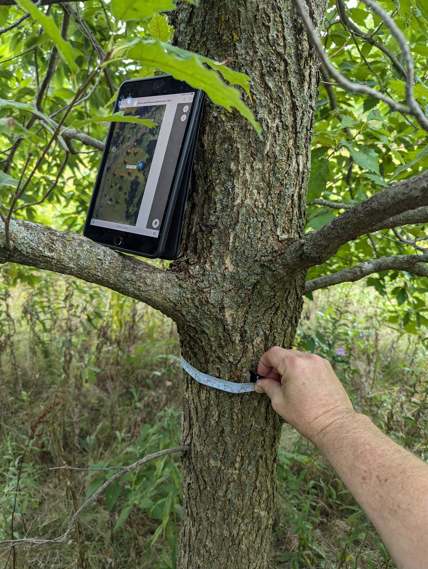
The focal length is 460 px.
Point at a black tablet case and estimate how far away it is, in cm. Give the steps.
Pixel: (181, 202)
Opposite edges: (167, 260), (204, 97)
Size in the image = sqrt((204 - 167)**2 + (260 - 97)**2) = 167 px
Physical size ~ 18.9 cm
Distance = focal length * physical size / size in the image = 460 * 18.9 / 167 = 52.1 cm
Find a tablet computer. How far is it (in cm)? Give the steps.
Pixel: (146, 169)
Opposite edges: (127, 251), (168, 75)
Size in the image = sqrt((168 - 127)**2 + (251 - 75)**2) = 181 px
Physical size ~ 20.9 cm
Distance = focal length * physical size / size in the image = 460 * 20.9 / 181 = 53.1 cm
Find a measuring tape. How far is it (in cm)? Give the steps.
Pixel: (216, 380)
Opposite edges: (181, 365), (253, 391)
Size in the image = sqrt((253 - 181)**2 + (391 - 365)**2) = 77 px
Physical size ~ 9.1 cm
Distance = focal length * physical size / size in the image = 460 * 9.1 / 77 = 54.4 cm
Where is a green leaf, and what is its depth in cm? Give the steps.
Pixel: (192, 74)
Opposite edges: (138, 43), (260, 127)
Size in the image = sqrt((260 - 138)**2 + (127 - 43)**2) = 148 px
Physical size ~ 9.9 cm
Distance = focal length * physical size / size in the image = 460 * 9.9 / 148 = 30.8 cm
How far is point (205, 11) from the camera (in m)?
0.49
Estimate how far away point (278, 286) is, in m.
0.53
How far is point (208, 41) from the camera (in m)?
0.50
